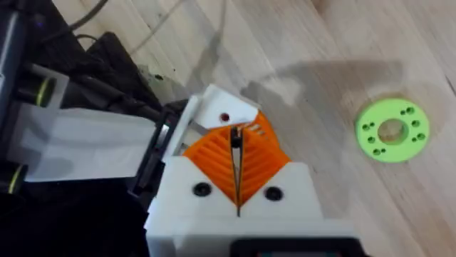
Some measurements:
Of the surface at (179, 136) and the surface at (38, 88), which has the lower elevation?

the surface at (179, 136)

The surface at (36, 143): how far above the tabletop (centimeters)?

approx. 27.5 cm

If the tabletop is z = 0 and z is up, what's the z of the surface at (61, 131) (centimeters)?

approx. 26.2 cm

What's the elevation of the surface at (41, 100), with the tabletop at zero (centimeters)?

approx. 28.7 cm

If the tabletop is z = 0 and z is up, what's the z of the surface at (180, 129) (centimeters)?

approx. 19.6 cm

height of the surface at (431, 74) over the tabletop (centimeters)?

approx. 0.0 cm

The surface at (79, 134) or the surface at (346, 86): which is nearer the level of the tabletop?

the surface at (346, 86)

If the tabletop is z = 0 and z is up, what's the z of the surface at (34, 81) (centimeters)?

approx. 28.7 cm

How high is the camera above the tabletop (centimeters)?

approx. 41.0 cm

